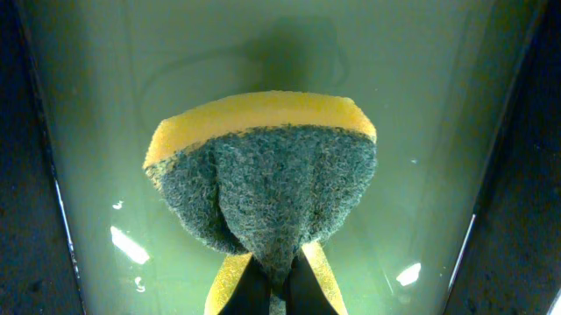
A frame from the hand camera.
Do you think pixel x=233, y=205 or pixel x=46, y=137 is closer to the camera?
Pixel x=233, y=205.
